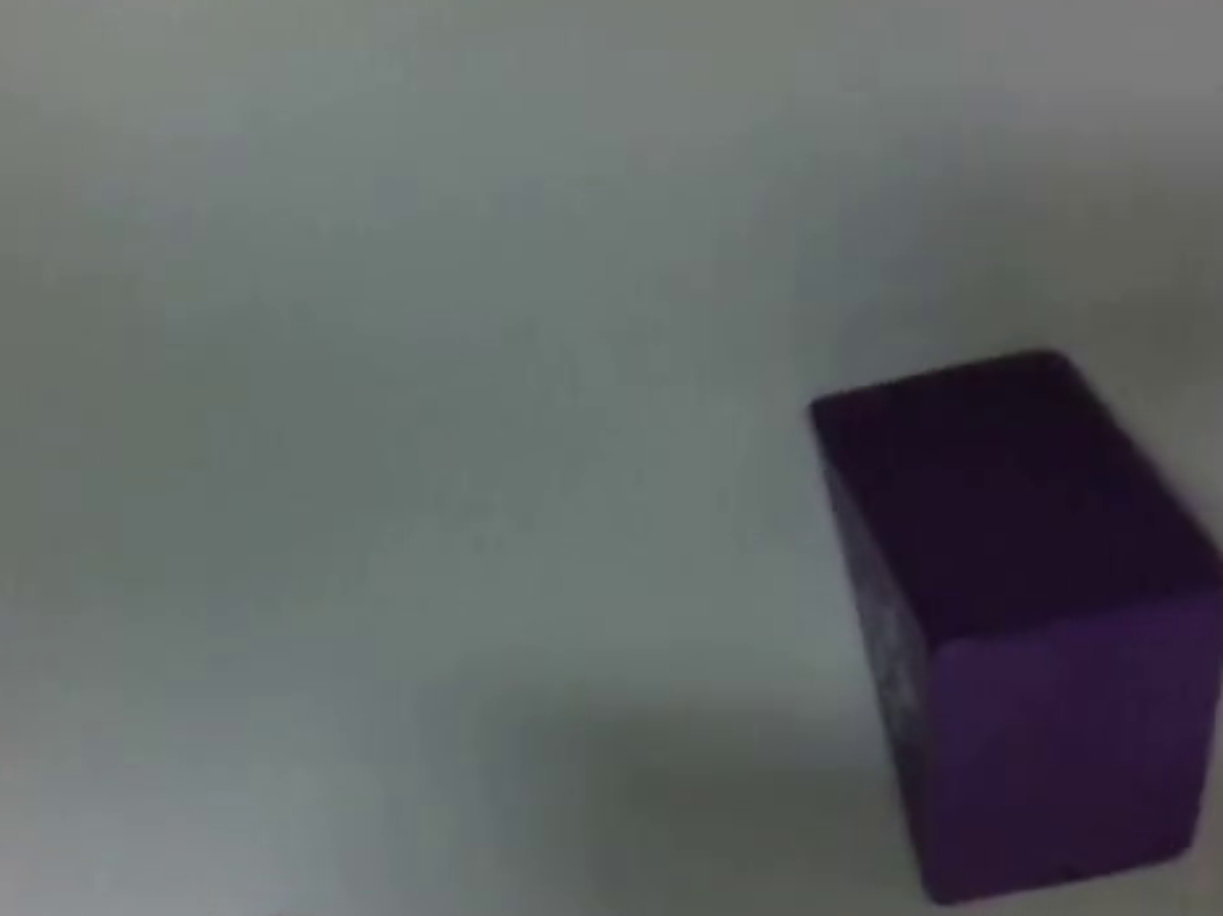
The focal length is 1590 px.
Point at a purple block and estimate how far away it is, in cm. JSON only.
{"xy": [1027, 620], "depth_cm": 15.0}
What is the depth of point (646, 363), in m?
0.183
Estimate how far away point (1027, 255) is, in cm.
18.2
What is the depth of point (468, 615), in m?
0.184
